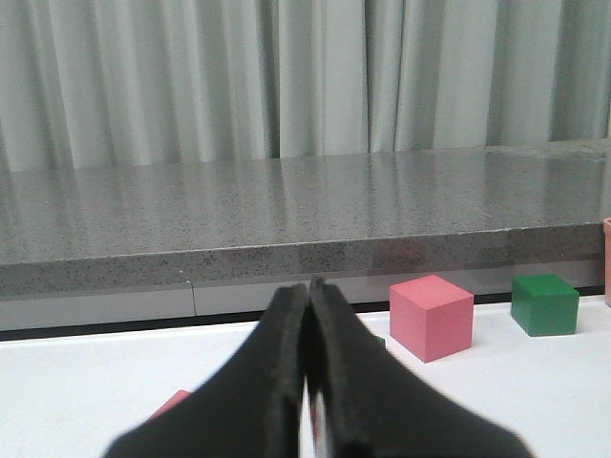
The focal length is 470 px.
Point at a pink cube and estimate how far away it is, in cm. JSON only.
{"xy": [431, 310], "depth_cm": 45.7}
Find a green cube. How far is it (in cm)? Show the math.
Location: (544, 301)
Endpoints: (545, 275), (545, 335)
Span in the image = 335 - 275 = 60 px
True span: about 6.6 cm
Depth = focal length * true span / span in the image = 470 * 6.6 / 60 = 51.7 cm
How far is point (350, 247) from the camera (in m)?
0.545
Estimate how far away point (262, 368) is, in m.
0.078
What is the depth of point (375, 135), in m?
1.155
